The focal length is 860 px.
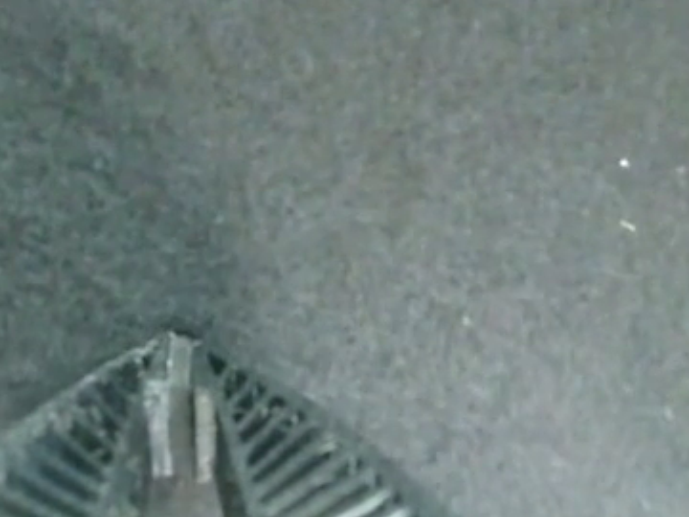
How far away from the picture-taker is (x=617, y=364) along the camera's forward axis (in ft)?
0.511

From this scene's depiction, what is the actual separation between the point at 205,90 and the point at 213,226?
0.074 ft

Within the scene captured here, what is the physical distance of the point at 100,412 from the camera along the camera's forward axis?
0.111 meters

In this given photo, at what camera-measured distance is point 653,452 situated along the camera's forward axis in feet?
0.519

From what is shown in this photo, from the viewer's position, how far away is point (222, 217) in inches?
5.55

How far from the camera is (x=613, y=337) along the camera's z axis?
0.509 feet

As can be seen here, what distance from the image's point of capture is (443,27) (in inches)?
5.74

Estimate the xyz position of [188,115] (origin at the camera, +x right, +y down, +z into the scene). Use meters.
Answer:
(-0.026, -0.024, 0.140)

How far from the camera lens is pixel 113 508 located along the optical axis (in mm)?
96

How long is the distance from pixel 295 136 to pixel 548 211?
1.79 inches

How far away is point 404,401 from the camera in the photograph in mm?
147

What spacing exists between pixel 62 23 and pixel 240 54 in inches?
1.14

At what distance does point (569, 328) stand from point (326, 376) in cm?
4.3

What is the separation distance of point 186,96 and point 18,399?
0.182 ft

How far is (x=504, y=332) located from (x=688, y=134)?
4.7 centimetres

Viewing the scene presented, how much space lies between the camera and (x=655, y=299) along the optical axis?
0.156 meters

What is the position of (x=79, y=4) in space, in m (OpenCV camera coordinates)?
(-0.042, -0.040, 0.132)

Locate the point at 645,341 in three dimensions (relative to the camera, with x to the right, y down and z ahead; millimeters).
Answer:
(52, 14, 157)
